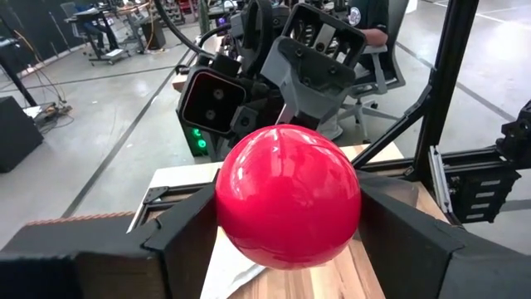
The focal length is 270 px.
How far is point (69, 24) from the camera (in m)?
5.670
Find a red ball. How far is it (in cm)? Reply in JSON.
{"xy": [288, 194], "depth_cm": 8.9}
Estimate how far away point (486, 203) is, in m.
0.696
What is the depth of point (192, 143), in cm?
245.0
